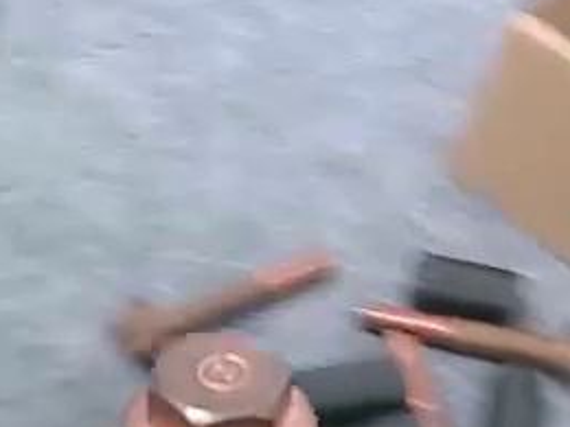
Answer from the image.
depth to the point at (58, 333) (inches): 11.2
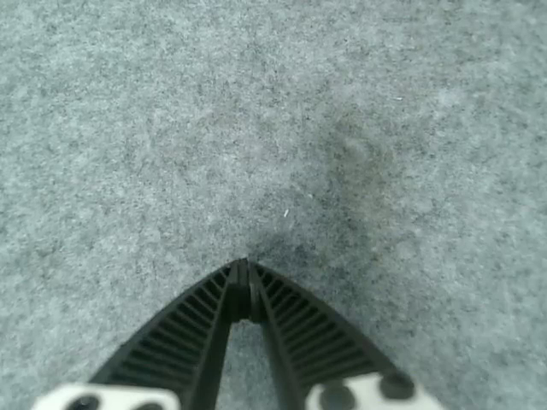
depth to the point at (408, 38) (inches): 7.9
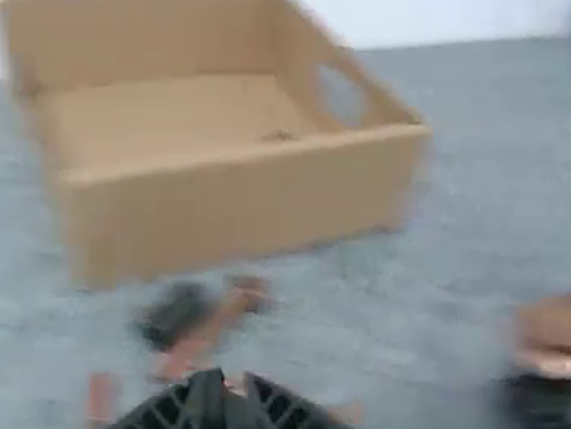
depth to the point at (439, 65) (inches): 24.0
